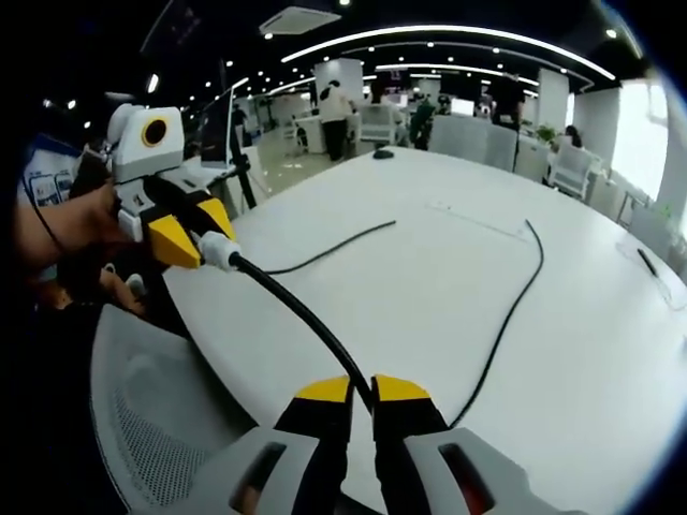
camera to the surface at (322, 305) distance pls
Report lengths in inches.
13.4 in.
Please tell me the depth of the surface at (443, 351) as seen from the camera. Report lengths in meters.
0.264 m.
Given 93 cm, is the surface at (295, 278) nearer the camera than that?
Yes.
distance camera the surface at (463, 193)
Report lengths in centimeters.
61.6 cm.
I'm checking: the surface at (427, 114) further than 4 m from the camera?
No.
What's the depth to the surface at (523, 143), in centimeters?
216.0 cm.
